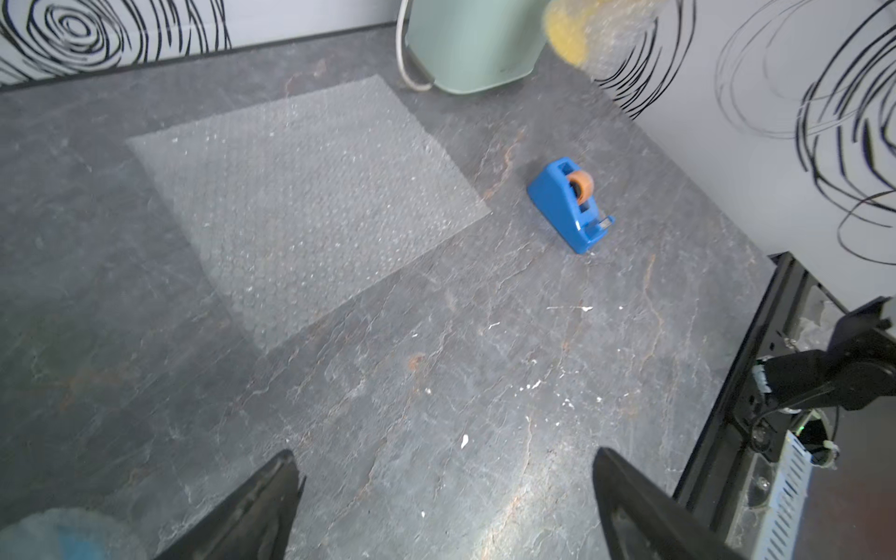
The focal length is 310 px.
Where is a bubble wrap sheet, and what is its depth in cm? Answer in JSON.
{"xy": [312, 189], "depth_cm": 35.0}
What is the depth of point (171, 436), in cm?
23.4
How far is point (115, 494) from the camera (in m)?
0.213
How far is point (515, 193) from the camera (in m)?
0.439
